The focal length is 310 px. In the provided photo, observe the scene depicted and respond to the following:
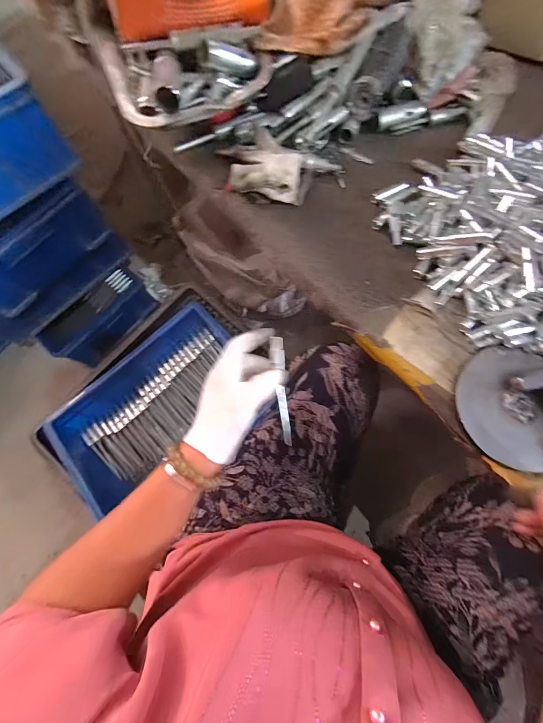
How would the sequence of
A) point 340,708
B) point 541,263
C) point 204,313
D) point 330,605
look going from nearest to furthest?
point 340,708 < point 330,605 < point 541,263 < point 204,313

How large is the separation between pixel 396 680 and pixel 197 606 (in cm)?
16.4

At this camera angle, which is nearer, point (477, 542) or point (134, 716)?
point (134, 716)

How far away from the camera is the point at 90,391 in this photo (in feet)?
1.886

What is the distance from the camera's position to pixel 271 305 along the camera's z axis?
3.090ft

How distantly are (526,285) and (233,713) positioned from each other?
419mm

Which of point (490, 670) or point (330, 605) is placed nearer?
point (330, 605)

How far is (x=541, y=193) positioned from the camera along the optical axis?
0.332 metres

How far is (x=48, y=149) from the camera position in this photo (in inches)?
21.34

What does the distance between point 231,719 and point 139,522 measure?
0.578 feet

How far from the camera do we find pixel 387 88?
1.276 feet

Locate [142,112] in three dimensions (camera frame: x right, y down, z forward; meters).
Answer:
(-0.150, -0.293, 0.370)

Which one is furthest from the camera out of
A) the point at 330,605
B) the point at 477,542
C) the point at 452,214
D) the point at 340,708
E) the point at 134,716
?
the point at 477,542

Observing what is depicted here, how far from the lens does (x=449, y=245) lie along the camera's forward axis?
0.344 meters

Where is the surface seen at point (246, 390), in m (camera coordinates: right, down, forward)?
(-0.027, 0.032, 0.345)

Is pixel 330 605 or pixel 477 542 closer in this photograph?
pixel 330 605

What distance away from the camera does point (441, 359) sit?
331 mm

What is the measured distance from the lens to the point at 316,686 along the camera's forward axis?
0.207 meters

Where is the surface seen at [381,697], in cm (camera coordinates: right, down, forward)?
(7.7, 23.1, 21.0)

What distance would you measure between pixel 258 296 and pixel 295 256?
0.448 meters

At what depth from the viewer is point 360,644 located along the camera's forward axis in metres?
0.246

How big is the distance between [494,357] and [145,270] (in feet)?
3.167

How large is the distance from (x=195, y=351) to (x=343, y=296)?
13.75 inches
